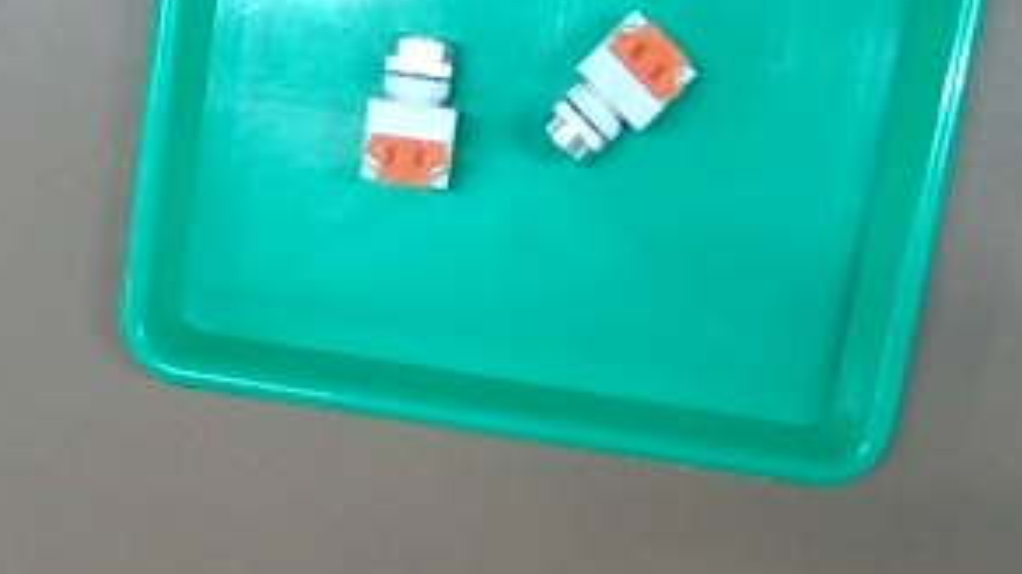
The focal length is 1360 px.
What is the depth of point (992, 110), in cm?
58.3
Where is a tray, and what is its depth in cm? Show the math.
Position in the image: (813, 173)
Edge pixels: (148, 76), (944, 196)
Size in the image = sqrt((944 - 148)^2 + (196 - 76)^2) = 805 px
True size ≈ 33.8 cm
Distance = focal length * true size / size in the image = 1360 * 33.8 / 805 = 57.1 cm
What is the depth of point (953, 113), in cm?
56.2
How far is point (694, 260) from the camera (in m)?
0.60
